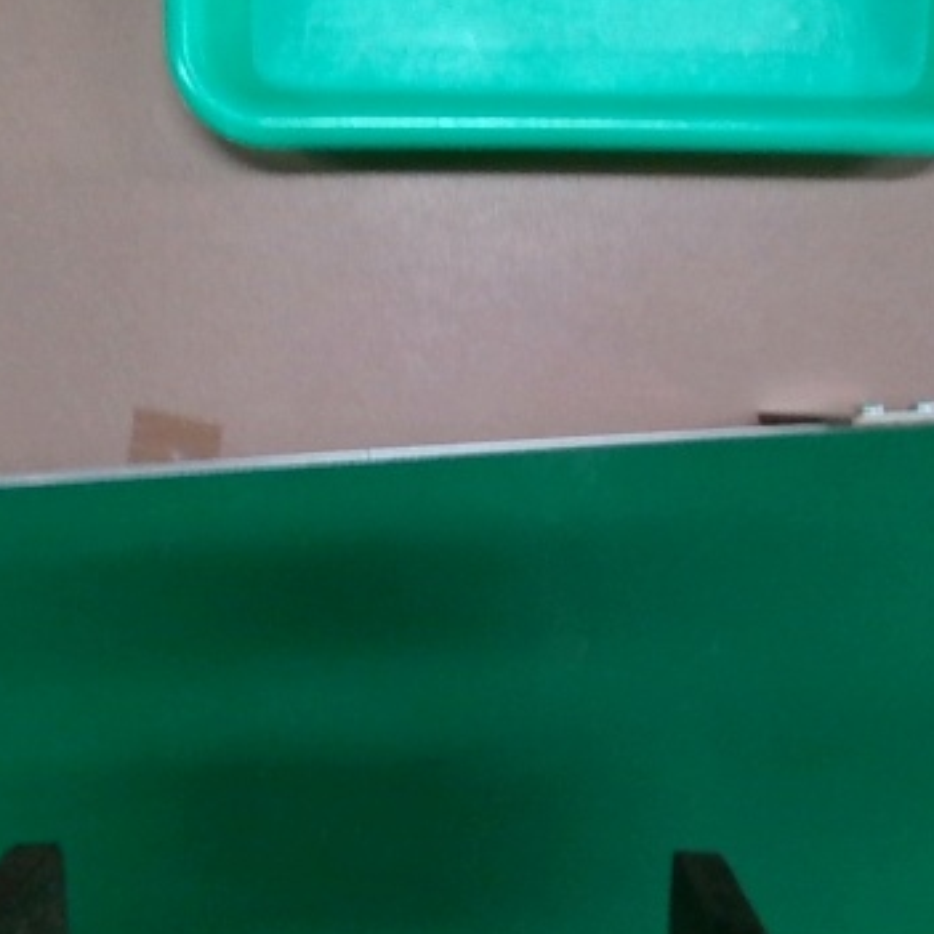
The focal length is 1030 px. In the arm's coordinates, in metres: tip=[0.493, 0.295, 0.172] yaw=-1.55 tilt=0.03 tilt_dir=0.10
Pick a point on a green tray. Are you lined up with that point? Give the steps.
Green tray: pixel (352, 1)
Spot straight below the gripper: (402, 695)
Error right in the picture: about -0.014 m
Error up in the picture: about 0.201 m
Picture right, in the arm's axes = (cos(yaw), sin(yaw)) = (cos(-1.55), sin(-1.55)) = (0.021, -1.000)
Picture up, in the arm's axes = (-sin(yaw), cos(yaw)) = (1.000, 0.021)
Move = error right * picture right + error up * picture up = -0.014 * (0.021, -1.000) + 0.201 * (1.000, 0.021) = (0.201, 0.018) m
Goal = tip + move = (0.493, 0.295) + (0.201, 0.018) = (0.694, 0.313) m
Distance to move = sqrt(0.201^2 + 0.018^2) = 0.202 m
Lined up (within 0.02 m)? 0.202 >= 0.02, so no
